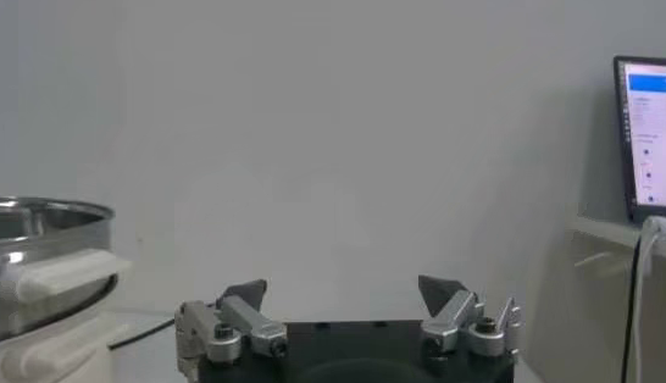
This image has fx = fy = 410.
The depth of the surface at (483,148) is 620 mm.
As the crow flies, the surface at (388,340) to the surface at (146,1) is 677 mm.
Ranking the surface at (388,340) and the surface at (547,320) by depth, the farther comes out as the surface at (547,320).
